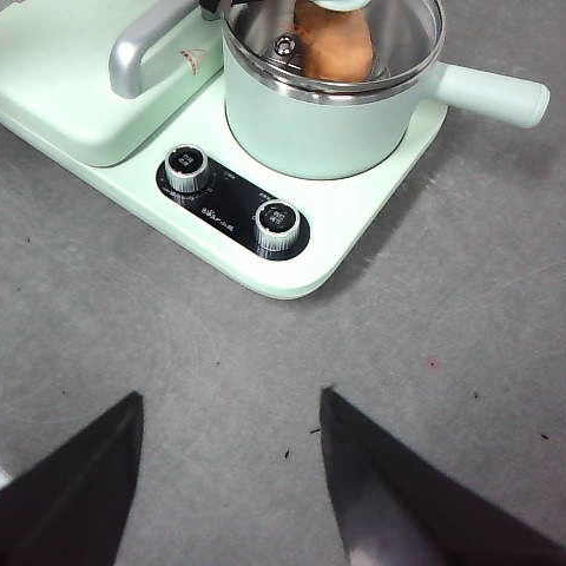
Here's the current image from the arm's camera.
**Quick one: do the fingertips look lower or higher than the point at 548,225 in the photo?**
Lower.

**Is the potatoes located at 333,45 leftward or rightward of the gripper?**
Right.

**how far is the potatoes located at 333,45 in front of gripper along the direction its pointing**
299 millimeters.

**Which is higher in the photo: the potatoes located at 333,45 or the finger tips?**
The potatoes located at 333,45.

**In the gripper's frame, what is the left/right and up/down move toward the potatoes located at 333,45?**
Right 71 millimeters / up 91 millimeters.

